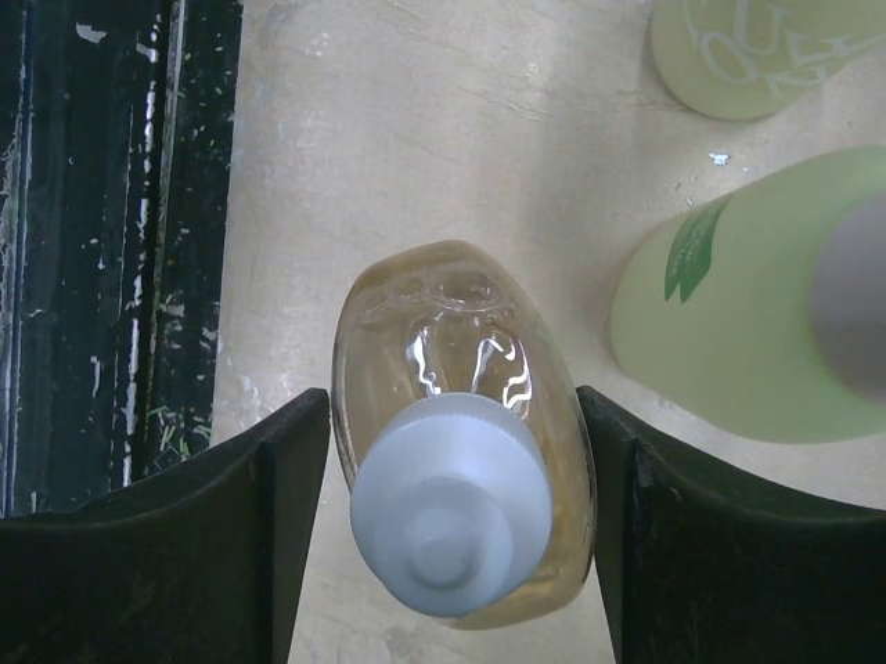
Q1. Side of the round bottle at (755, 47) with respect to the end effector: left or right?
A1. right

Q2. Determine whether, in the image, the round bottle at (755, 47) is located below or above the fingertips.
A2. above

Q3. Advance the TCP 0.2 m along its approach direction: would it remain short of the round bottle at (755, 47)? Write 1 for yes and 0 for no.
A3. 0

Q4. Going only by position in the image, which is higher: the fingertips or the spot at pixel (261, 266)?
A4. the spot at pixel (261, 266)

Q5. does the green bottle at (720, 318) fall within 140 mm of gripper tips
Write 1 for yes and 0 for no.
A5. 1

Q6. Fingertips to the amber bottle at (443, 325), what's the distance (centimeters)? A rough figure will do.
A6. 4 cm

